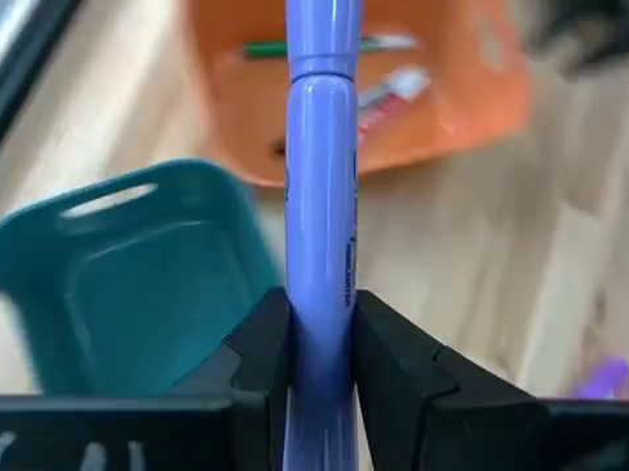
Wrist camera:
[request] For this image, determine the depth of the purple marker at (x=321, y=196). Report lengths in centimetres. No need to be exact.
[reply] 8
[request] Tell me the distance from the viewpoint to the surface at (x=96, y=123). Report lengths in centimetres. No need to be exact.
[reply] 29
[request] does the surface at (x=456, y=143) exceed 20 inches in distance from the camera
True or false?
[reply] False.
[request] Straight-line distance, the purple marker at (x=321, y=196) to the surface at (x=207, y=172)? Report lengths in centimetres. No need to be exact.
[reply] 16
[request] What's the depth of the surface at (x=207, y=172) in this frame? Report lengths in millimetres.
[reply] 231
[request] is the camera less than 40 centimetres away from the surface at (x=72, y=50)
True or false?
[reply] True.
